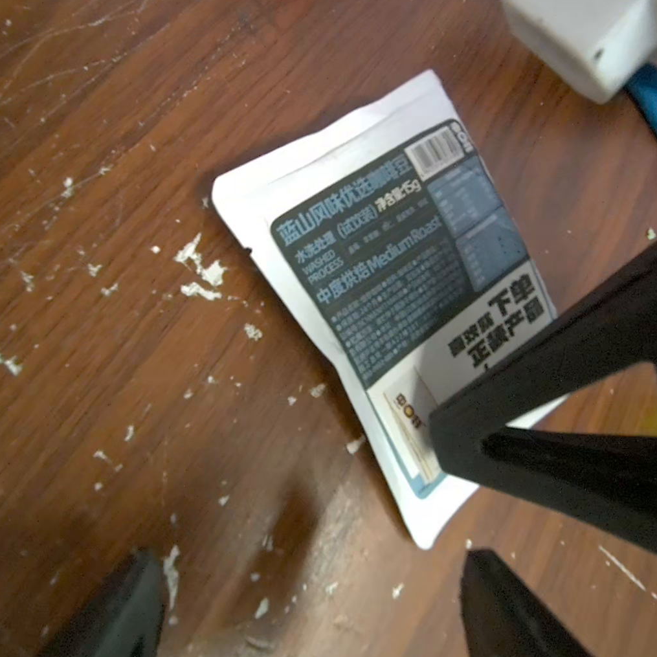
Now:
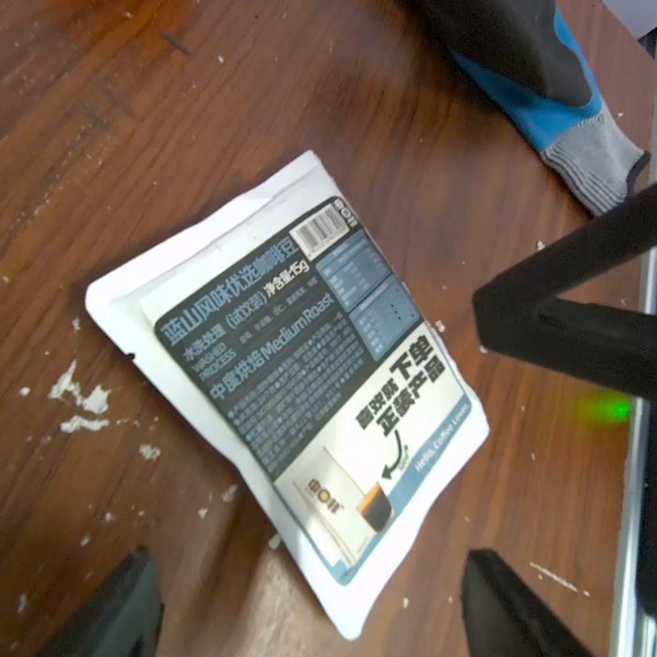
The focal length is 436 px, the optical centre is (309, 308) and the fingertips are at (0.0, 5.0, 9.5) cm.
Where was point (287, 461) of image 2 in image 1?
[380, 373]
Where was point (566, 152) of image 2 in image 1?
out of view
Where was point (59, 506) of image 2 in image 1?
[170, 357]
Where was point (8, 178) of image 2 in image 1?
[165, 61]
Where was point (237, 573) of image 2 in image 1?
[316, 465]
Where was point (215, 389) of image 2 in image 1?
[322, 294]
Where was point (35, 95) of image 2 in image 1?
out of view
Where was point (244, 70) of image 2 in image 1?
[381, 4]
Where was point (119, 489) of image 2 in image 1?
[222, 357]
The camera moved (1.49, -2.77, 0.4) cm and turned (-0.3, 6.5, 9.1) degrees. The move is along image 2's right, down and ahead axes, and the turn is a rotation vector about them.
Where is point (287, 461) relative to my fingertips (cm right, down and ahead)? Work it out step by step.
In image 1: (380, 373)
Lens distortion: small
Without the rotation = (380, 373) rotated by (0.3, -6.5, -9.1) degrees = (339, 362)
Shift in y = 362 - 461 = -99 px
Pixels from centre = 362 - 308 = 54 px
Depth = (focal length * move down - pixels from centre * move ahead) / shift = (436 * (-2.77) - 54 * 0.4) / (-99) = (-1207.72 - 21.6) / (-99) = -1229.32 / (-99) = 12.4 cm
Right of the camera: about -0.6 cm
Down from the camera: about 4.0 cm
From the fingertips = (right, down, depth) - fingertips = (-0.6, 4.0, 12.4) - (0.0, 5.0, 9.5) = (-0.6, -1.0, 2.9) cm
Is that point where the fingertips would close? no
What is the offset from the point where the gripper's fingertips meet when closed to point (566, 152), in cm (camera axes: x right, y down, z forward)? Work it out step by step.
In image 1: out of view, so can't triangulate
Depth by eye: about 23.6 cm
Right of the camera: about 14.0 cm
Down from the camera: about -8.0 cm
From the fingertips = (right, down, depth) - fingertips = (14.0, -8.0, 23.6) - (0.0, 5.0, 9.5) = (14.0, -13.0, 14.1) cm
Is that point where the fingertips would close? no
